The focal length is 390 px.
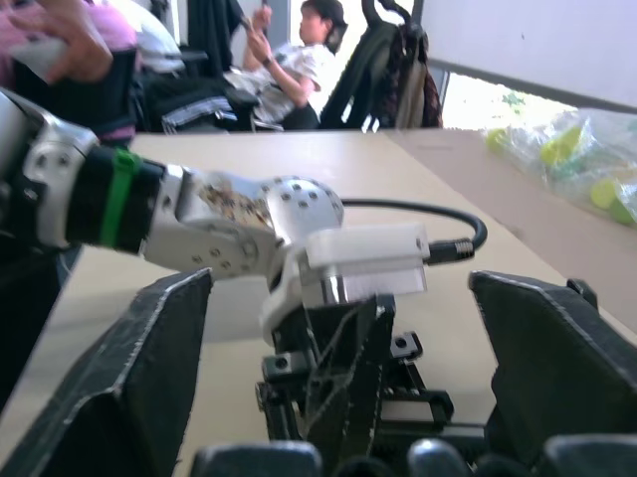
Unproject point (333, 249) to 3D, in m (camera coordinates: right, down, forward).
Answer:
(0.006, 0.005, 0.137)

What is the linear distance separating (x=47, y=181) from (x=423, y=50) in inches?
33.35

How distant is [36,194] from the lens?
0.177 meters

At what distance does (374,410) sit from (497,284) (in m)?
0.045

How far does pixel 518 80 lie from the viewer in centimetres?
95.3

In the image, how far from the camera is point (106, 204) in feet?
0.632

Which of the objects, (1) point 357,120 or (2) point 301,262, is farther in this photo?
(1) point 357,120

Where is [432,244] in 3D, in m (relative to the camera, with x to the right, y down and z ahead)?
(0.046, 0.004, 0.155)

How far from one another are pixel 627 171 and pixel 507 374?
1.496ft

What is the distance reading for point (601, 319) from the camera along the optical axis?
0.068m

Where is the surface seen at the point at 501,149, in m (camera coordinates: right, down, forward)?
(0.268, -0.125, 0.562)

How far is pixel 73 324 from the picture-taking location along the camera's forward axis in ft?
0.823

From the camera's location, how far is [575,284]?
0.091 metres

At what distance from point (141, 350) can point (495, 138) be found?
61.4 centimetres

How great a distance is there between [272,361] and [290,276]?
1.40 inches

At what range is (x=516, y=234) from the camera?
0.376 m

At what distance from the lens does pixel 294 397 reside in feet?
0.494

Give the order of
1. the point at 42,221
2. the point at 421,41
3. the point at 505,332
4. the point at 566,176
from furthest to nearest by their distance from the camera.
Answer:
the point at 421,41 → the point at 566,176 → the point at 42,221 → the point at 505,332

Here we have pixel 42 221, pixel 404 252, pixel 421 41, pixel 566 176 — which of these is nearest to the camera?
pixel 404 252

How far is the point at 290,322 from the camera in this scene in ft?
0.570

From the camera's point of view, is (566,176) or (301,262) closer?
(301,262)

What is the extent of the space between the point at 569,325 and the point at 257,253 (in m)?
0.166
